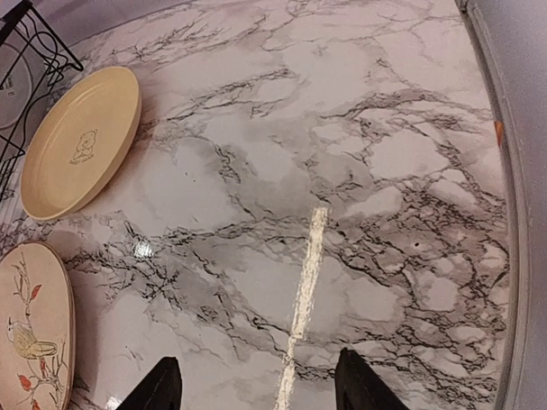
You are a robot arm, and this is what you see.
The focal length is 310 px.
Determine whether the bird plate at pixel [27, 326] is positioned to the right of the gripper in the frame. no
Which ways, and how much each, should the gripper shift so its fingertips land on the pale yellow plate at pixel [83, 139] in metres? 0.201 to the left, 0.022 up and 0.269 forward
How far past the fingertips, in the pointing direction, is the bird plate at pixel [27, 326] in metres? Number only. 0.111
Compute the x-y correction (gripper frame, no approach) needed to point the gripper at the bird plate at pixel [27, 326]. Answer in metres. 0.235 to the left and 0.128 down
